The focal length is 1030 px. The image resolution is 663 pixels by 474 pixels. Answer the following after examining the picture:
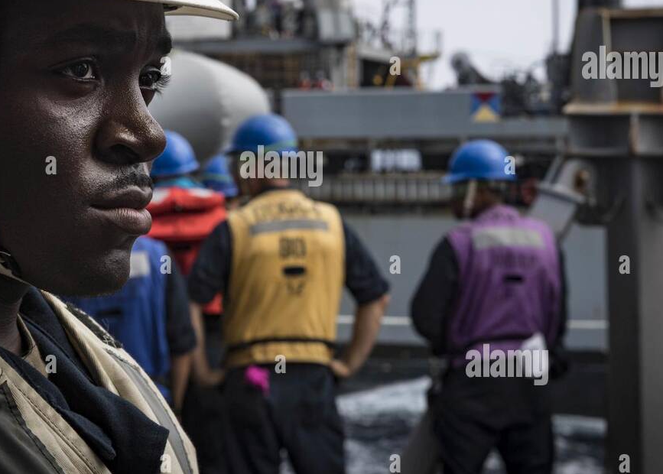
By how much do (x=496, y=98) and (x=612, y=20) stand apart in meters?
8.74

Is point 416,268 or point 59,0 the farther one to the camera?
point 416,268

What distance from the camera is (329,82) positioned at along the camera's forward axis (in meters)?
15.5

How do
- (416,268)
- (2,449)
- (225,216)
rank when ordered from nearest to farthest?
(2,449), (225,216), (416,268)

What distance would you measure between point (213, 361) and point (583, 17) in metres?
2.30

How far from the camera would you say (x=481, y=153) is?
4.63m

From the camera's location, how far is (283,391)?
13.6 ft

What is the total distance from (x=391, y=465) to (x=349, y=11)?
558 inches

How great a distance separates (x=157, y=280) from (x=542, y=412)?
70.5 inches

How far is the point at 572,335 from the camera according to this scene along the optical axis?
37.9 ft

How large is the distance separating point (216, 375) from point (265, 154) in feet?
3.14

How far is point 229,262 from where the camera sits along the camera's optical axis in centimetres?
409

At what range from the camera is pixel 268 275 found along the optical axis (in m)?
4.05

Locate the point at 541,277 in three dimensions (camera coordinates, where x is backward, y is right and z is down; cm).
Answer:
(-433, 87, 17)

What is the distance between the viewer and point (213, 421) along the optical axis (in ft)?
14.6

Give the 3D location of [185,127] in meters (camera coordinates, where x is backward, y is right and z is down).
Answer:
(-7.66, -1.10, -0.82)

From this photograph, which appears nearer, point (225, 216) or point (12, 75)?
point (12, 75)

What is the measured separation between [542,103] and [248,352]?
424 inches

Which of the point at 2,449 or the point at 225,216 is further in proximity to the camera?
the point at 225,216

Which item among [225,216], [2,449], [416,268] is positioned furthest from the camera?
[416,268]

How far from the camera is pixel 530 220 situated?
14.7 feet

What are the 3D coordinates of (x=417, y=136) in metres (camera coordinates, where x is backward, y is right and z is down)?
(-13.67, 1.13, -1.33)

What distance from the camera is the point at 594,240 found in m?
12.7
